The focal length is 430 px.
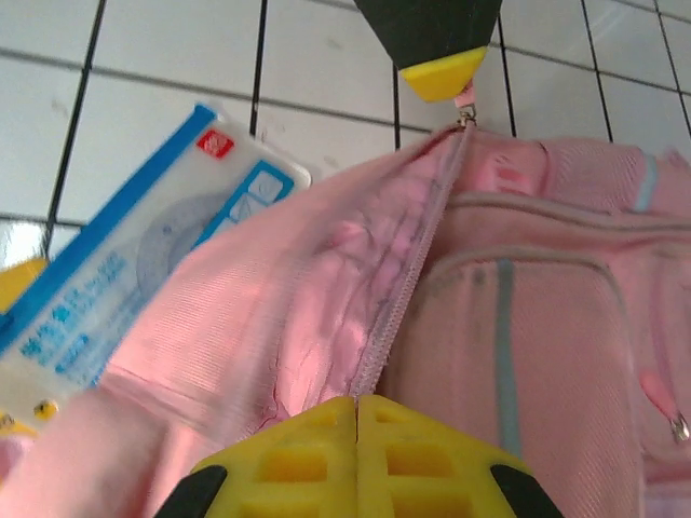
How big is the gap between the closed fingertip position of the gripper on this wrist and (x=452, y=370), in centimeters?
13.2

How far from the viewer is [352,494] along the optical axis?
57 millimetres

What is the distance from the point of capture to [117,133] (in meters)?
0.247

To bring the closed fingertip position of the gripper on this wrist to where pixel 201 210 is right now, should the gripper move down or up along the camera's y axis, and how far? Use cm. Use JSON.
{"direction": "up", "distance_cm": 6.4}

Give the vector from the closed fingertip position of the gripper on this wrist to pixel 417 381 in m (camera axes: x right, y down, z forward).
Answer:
(0.033, 0.023, 0.116)

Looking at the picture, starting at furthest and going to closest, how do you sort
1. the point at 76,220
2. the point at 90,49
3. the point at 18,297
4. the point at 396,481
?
the point at 90,49 > the point at 76,220 > the point at 18,297 > the point at 396,481

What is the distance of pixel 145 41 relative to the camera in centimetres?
26.9

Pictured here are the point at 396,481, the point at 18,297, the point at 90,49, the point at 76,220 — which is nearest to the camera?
the point at 396,481

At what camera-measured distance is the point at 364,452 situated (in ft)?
0.218

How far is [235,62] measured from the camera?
0.283 meters

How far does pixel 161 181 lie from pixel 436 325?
17.2 cm

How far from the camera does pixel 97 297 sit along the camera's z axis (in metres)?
0.208

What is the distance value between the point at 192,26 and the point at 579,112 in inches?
12.43

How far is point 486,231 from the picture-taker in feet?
0.797

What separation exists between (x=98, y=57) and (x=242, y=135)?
9.7 cm

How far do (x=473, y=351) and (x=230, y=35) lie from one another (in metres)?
0.257

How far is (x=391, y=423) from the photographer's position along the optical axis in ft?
0.255

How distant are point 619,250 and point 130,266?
28.6 centimetres

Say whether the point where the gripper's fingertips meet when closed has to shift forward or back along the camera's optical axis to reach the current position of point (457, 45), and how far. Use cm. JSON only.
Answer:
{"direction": "forward", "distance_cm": 6.9}

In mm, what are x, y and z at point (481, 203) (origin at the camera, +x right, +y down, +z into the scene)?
(77, -34, 241)

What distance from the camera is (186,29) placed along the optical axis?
0.919 feet

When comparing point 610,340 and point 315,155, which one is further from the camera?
point 315,155

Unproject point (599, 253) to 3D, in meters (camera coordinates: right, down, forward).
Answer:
(0.157, -0.006, 0.261)

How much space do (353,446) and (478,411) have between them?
0.521 feet

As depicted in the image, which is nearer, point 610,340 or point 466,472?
point 466,472

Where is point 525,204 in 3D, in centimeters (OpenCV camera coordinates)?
(10.5, -3.4, 24.7)
